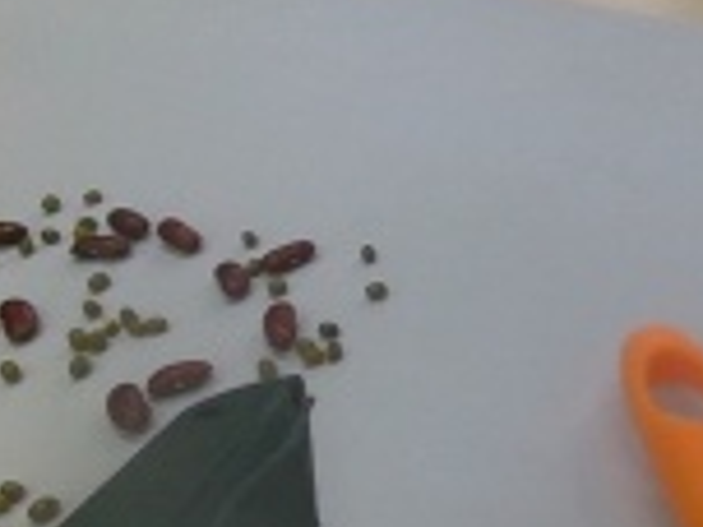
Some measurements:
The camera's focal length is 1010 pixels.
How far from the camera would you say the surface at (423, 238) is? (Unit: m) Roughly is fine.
about 0.28 m
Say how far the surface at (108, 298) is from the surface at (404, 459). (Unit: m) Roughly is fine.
about 0.10 m
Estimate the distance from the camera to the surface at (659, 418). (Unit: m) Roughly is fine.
about 0.20 m
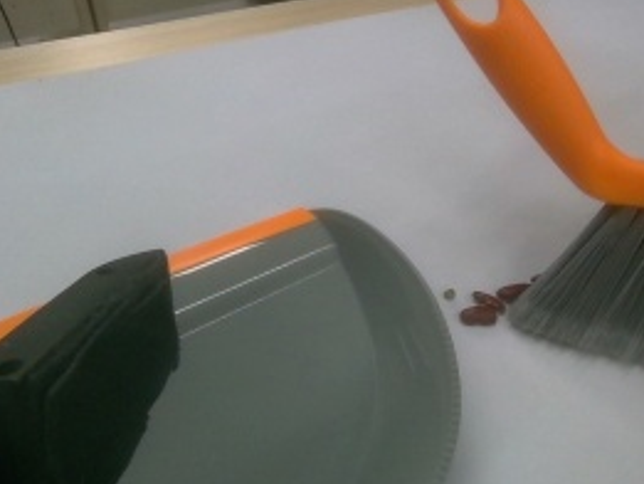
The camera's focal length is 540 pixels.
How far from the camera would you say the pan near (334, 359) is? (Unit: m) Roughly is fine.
about 0.20 m
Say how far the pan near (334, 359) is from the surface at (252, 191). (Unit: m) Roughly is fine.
about 0.11 m
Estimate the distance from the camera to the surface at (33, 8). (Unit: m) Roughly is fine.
about 1.23 m
